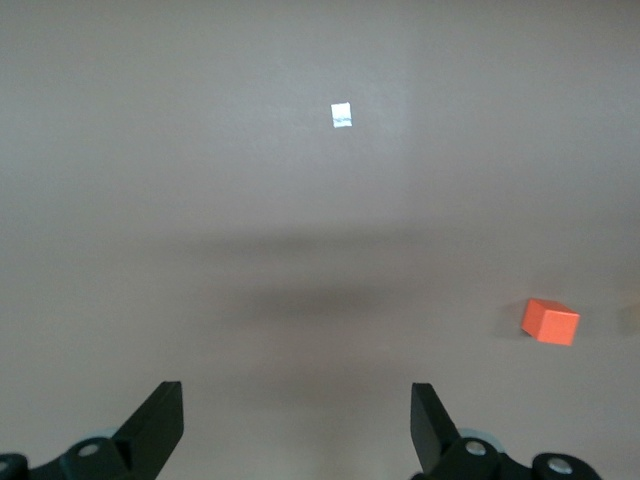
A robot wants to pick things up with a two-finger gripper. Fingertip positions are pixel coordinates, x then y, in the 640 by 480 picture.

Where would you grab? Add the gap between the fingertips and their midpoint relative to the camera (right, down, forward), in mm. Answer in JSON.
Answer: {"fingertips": [[522, 332], [570, 306]], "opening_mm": 78, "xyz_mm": [328, 110, 565]}

